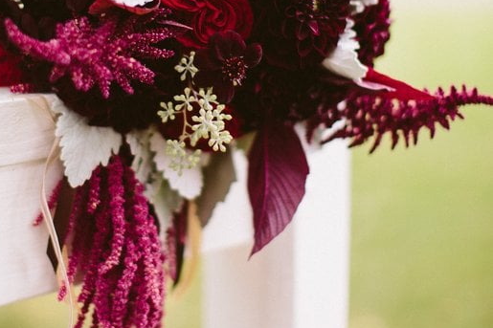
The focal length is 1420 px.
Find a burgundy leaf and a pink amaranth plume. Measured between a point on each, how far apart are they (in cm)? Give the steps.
Burgundy leaf: at (275, 180), depth ≈ 94.8 cm
Pink amaranth plume: at (122, 293), depth ≈ 91.9 cm
Gap across the image ≈ 12.3 cm
Depth gap = 94.8 - 91.9 = 2.9 cm
Total distance = √(gap across the image² + depth gap²) = √(12.3² + 2.9²) = 12.6 cm
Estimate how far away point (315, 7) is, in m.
0.917
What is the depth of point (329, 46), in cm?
93.3
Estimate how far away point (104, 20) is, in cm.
90.3
